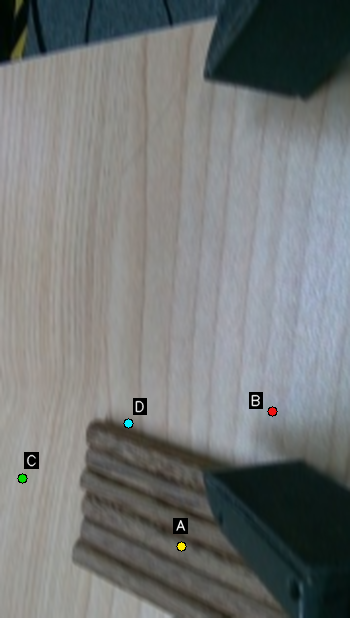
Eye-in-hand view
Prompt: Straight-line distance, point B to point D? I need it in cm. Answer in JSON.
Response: {"value_cm": 4.4}

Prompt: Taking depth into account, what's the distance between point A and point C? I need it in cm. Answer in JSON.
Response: {"value_cm": 6.6}

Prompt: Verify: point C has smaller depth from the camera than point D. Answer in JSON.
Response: {"value": false}

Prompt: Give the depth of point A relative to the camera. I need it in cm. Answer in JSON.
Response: {"value_cm": 10.8}

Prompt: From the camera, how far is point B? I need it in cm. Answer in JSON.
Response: {"value_cm": 10.1}

